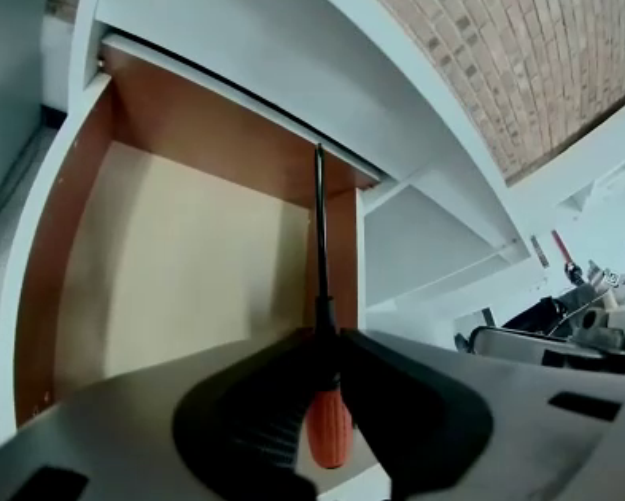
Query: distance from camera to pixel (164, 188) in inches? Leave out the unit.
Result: 9.5
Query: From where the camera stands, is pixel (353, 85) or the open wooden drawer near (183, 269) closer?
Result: pixel (353, 85)
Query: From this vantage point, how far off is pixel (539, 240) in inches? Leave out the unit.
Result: 63.3
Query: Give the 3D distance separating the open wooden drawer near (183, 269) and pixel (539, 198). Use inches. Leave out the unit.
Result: 68.3
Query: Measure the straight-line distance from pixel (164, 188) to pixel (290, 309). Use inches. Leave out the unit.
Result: 8.4
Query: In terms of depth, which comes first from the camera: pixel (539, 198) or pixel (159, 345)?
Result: pixel (159, 345)
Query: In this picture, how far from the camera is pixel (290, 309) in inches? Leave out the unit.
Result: 12.6
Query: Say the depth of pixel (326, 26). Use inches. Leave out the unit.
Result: 4.1
